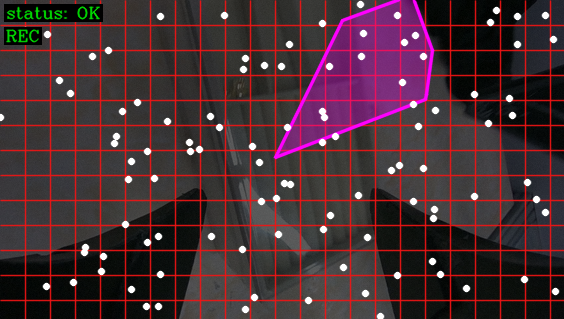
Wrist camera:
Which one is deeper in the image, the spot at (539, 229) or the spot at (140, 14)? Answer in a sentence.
Between the spot at (539, 229) and the spot at (140, 14), the one that lies farther from the camera is the spot at (539, 229).
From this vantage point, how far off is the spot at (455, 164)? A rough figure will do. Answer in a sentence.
From where the picture was taken, the spot at (455, 164) is about 20 inches away.
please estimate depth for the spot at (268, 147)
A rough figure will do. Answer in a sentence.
By my estimate, the spot at (268, 147) is 9 inches from the camera.
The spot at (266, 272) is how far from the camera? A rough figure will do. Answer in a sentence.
The range from the camera to the spot at (266, 272) is 8 inches.
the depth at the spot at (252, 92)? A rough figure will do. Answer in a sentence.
The spot at (252, 92) has a depth from the camera of 9 inches.
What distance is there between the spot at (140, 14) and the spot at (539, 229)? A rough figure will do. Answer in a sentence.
Taking depth into account, the spot at (140, 14) and the spot at (539, 229) are 37 inches apart.
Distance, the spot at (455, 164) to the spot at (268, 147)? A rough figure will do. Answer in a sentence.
The spot at (268, 147) lies at a distance from the spot at (455, 164) of about 17 inches.
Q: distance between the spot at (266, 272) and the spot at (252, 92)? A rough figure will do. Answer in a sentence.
The direct distance between the spot at (266, 272) and the spot at (252, 92) works out to 5 inches.
